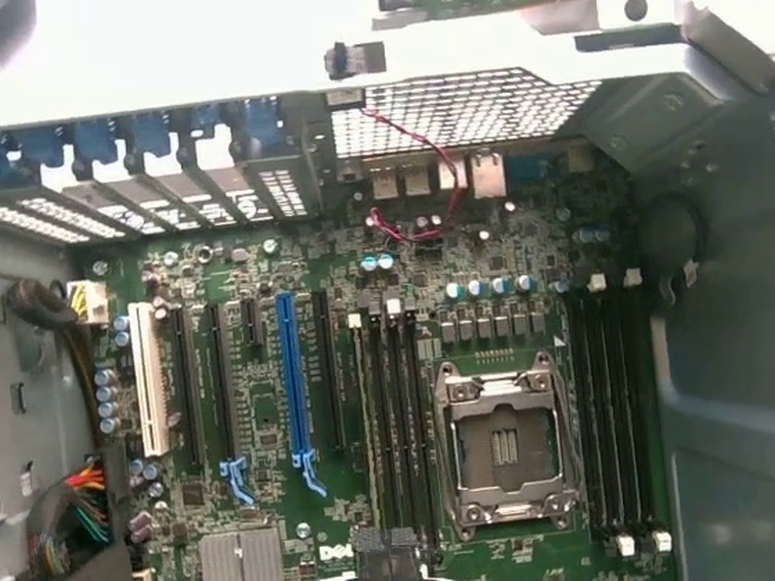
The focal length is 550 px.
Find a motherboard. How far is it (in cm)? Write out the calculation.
Location: (328, 390)
Edges: (128, 456), (652, 391)
Size in the image = sqrt((652 - 128)^2 + (456 - 391)^2) = 528 px
Actual size ≈ 30.6 cm
Distance from the camera = focal length * actual size / size in the image = 550 * 30.6 / 528 = 31.9 cm
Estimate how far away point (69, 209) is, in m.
0.24
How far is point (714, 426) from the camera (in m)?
0.27
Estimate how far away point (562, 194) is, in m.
0.32
